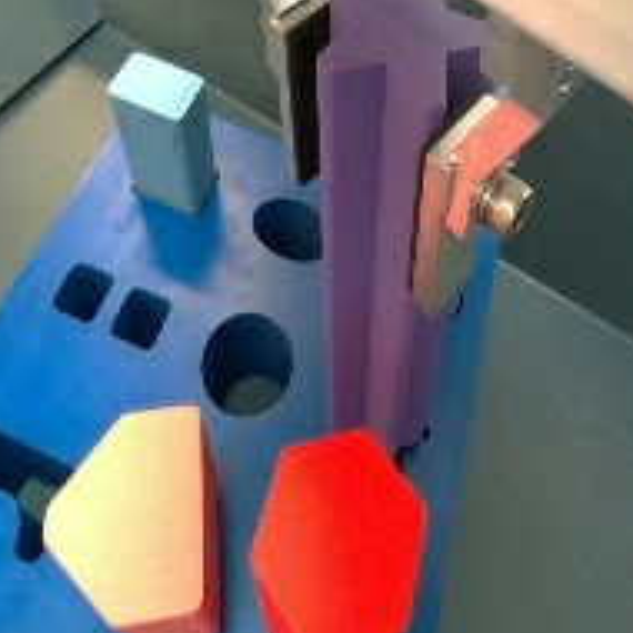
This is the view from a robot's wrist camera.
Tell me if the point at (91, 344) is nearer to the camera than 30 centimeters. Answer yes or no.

Yes.

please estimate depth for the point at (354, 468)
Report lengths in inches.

The point at (354, 468) is at a depth of 4.9 inches.

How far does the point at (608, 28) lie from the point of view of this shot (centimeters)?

From where the picture was taken, the point at (608, 28) is about 6.3 centimeters away.

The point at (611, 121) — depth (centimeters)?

The point at (611, 121) sits 27.1 centimeters from the camera.

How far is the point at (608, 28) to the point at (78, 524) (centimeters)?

The point at (78, 524) lies at a distance from the point at (608, 28) of about 17.2 centimeters.

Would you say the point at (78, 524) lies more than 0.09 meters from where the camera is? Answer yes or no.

Yes.

